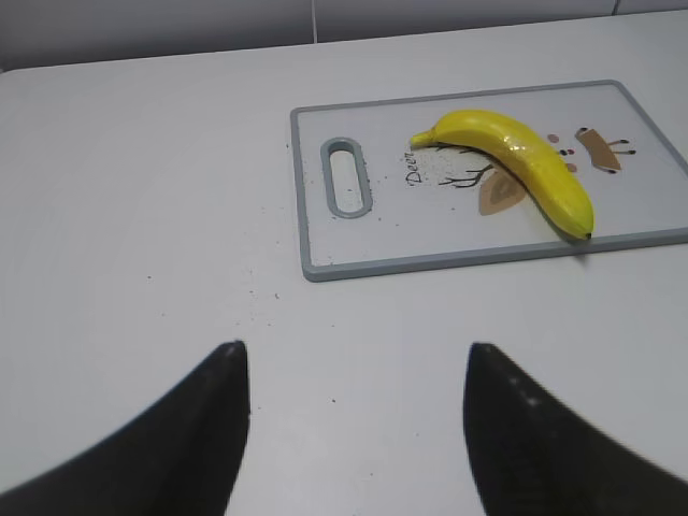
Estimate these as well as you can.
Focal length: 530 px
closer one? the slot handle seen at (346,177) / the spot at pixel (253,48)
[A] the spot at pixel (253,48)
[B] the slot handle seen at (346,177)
B
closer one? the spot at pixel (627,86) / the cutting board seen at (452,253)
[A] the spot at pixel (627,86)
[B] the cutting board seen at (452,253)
B
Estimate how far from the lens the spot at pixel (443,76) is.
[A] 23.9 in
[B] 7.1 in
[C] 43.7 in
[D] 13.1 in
A
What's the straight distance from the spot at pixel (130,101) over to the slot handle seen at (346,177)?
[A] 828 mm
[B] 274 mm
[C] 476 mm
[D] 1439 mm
B
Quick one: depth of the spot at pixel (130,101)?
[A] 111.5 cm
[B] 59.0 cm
B
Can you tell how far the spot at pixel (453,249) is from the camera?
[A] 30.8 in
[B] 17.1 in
B
